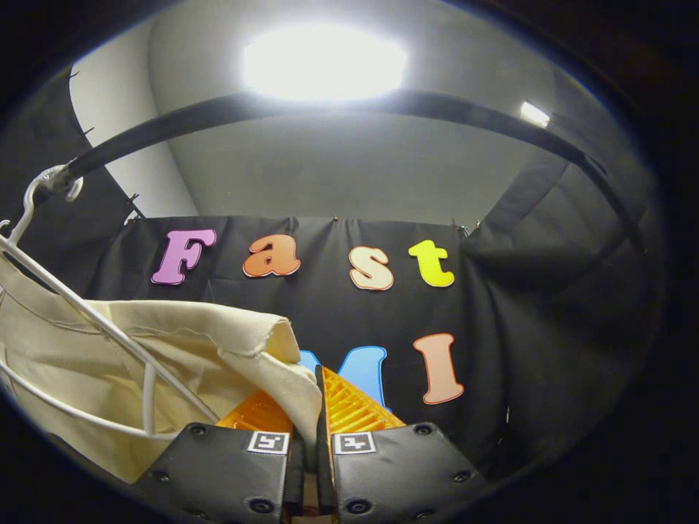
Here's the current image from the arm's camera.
How far off is the point at (242, 268) from whoever took this picture? No need to be exact. Spell it out.
=> eighty-two centimetres
Is the point at (193, 170) further back in the scene than the point at (365, 321)? Reply YES or NO.
=> YES
Compare the depth of the point at (375, 376) and the point at (316, 204); which is closer to the camera?
=> the point at (375, 376)
Camera-to-point at (322, 121) range? No need to be exact. Spell it out.
=> one hundred seventy-three centimetres
